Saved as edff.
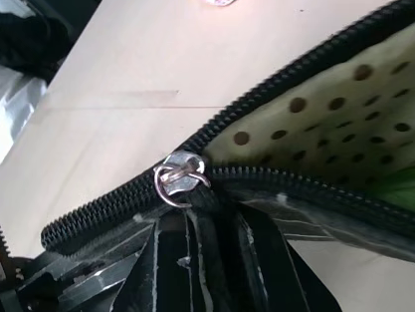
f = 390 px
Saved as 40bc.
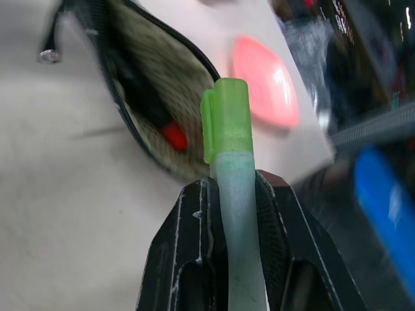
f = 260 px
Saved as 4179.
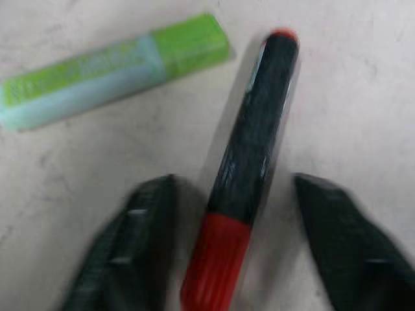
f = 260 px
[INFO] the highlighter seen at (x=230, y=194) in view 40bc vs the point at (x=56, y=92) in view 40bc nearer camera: the highlighter seen at (x=230, y=194) in view 40bc
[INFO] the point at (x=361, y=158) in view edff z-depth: 10 centimetres
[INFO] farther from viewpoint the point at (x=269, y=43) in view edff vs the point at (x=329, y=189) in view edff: the point at (x=269, y=43) in view edff
